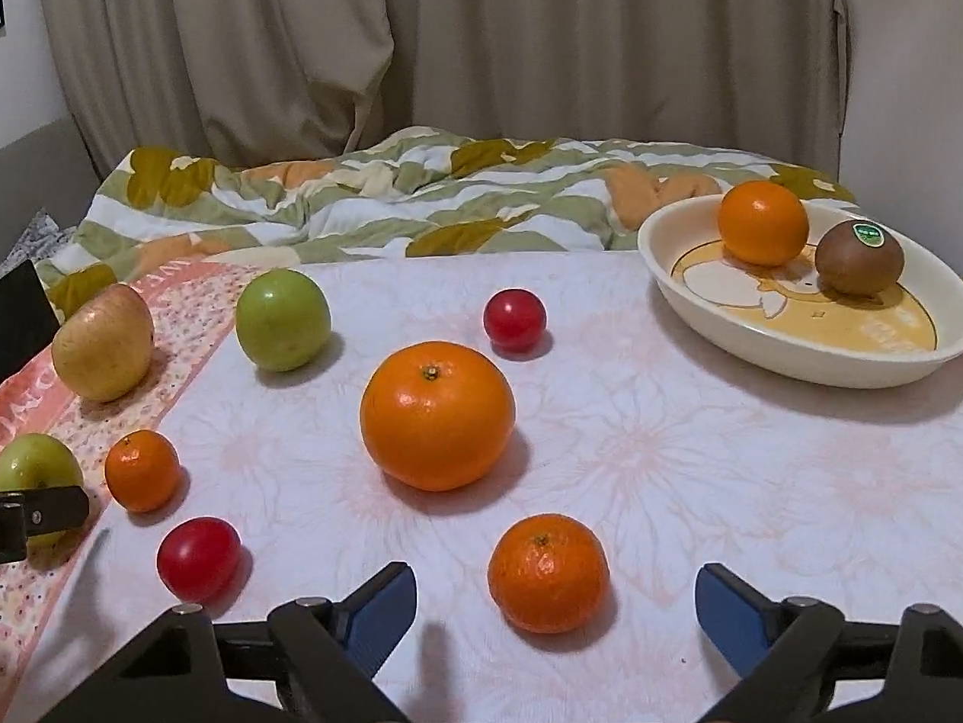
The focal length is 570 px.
Find the distance between the mandarin near (762, 217) and the brown kiwi near (859, 258). Measure in cm. No need to be exact.
6 cm
Can you estimate how wide the orange near (436, 413) actually is? Measure in cm. No need to be exact.
6 cm
Determine whether the brown kiwi or the orange near (436, 413) is closer to the camera.
the orange
Tell me how far into the scene the bowl sits, measured from the camera. Measure in cm. No need to be exact.
28 cm
